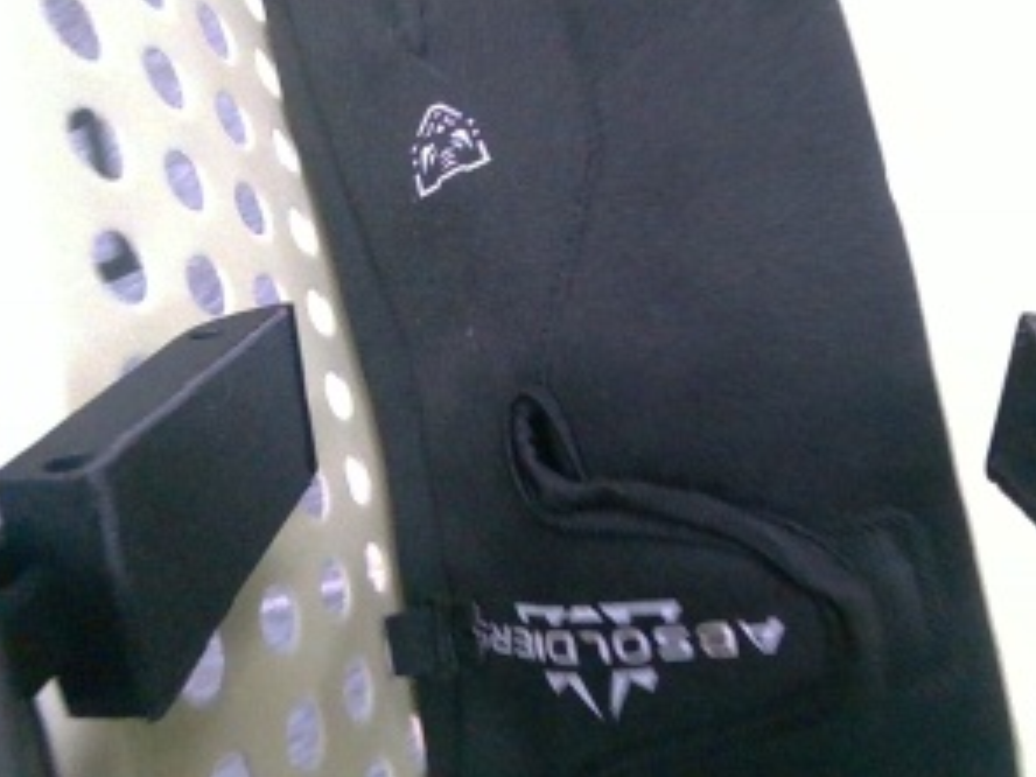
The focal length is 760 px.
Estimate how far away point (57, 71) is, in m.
0.084
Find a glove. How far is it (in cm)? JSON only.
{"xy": [579, 110], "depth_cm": 11.7}
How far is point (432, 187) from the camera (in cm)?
12.0
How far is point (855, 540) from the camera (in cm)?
10.8
